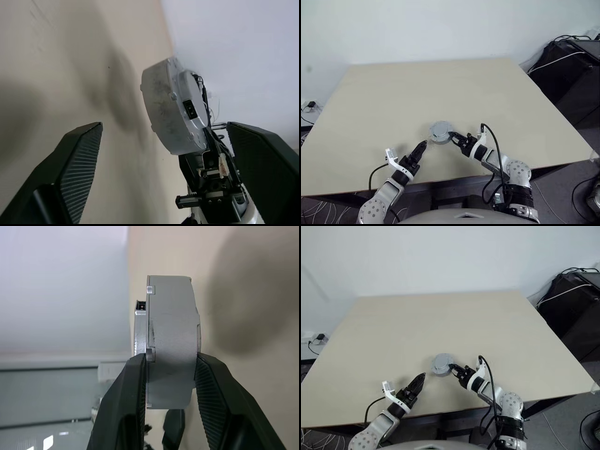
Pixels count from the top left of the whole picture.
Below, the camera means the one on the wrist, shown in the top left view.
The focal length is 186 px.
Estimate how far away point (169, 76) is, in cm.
13.3
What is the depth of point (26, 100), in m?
0.096
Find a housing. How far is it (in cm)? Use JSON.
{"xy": [168, 107], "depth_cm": 13.1}
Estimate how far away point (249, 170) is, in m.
0.081
